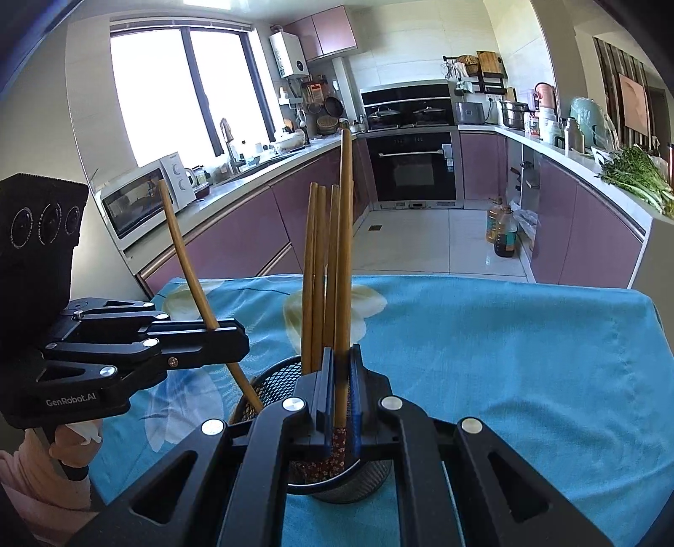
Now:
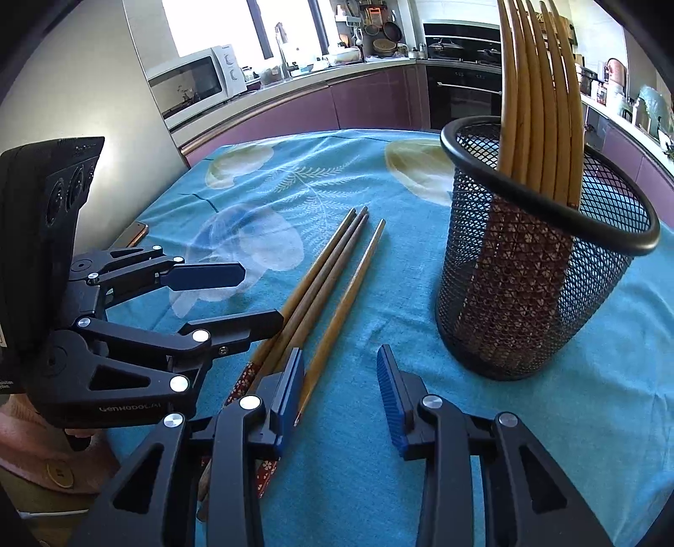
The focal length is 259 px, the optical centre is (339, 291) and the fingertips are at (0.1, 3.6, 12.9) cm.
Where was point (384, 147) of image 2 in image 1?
[284, 302]
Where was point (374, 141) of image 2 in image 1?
[277, 294]
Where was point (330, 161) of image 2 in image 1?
[245, 319]
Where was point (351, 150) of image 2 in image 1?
[259, 307]
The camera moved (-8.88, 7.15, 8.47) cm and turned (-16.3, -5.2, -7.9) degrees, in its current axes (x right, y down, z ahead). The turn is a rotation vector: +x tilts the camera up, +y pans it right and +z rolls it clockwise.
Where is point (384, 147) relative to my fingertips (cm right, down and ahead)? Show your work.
Match in image 1: (284, 302)
Lens distortion: too large to triangulate
Depth by eye ≈ 25.9 cm
Right of the camera ≈ 5.2 cm
Down from the camera ≈ -16.4 cm
Offset = (right, down, depth) − fingertips = (5.2, -16.4, 25.9) − (0.1, 3.6, 12.9) = (5.1, -20.0, 13.0) cm
Between the fingers? no
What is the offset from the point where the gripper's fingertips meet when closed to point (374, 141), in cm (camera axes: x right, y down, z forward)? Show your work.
Match in image 1: (277, 294)
Lens distortion: too large to triangulate
Depth by eye ≈ 27.1 cm
Right of the camera ≈ 4.2 cm
Down from the camera ≈ -18.0 cm
Offset = (right, down, depth) − fingertips = (4.2, -18.0, 27.1) − (0.1, 3.6, 12.9) = (4.1, -21.6, 14.2) cm
Between the fingers? no
